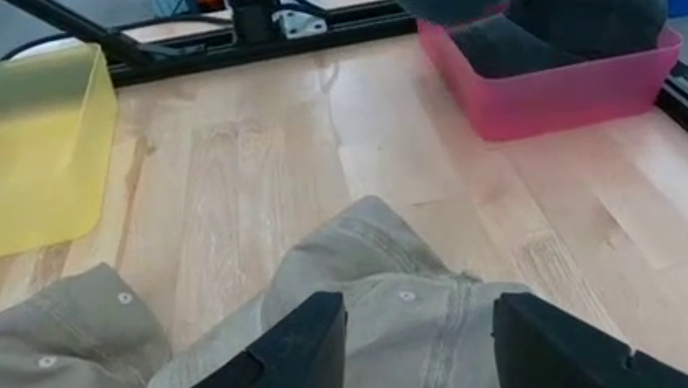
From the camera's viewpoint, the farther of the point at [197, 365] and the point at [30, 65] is the point at [30, 65].
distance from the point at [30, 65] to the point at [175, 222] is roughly 30.8 centimeters
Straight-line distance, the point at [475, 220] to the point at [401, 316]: 15.7 centimeters.
